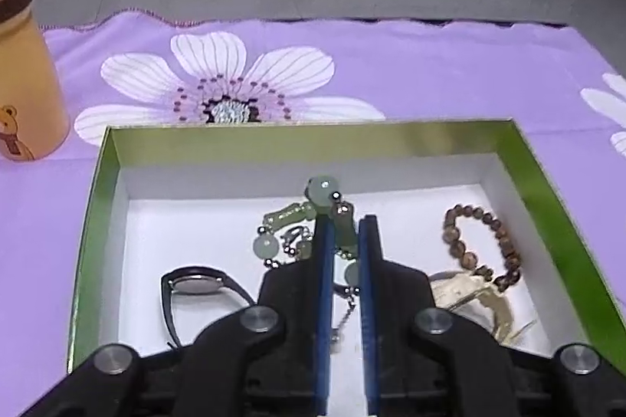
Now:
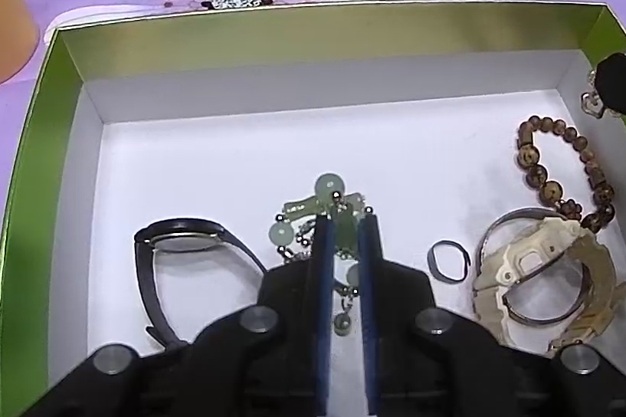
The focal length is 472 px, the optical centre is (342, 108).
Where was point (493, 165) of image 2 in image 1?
[425, 240]
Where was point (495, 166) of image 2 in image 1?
[426, 242]
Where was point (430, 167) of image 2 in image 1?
hidden
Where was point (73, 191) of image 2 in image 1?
[113, 245]
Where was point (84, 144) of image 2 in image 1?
[119, 213]
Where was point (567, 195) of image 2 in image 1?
[481, 262]
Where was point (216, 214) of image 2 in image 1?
[217, 269]
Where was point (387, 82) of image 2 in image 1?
[344, 179]
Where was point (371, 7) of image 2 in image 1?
[333, 126]
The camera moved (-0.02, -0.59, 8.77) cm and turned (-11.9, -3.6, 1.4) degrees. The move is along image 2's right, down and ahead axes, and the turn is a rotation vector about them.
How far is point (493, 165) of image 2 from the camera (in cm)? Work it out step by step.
Match in image 1: (425, 240)
Lens distortion: too large to triangulate
Estimated depth ≈ 23.9 cm
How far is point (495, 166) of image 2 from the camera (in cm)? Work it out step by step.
Match in image 1: (426, 242)
Lens distortion: too large to triangulate
Estimated depth ≈ 23.9 cm
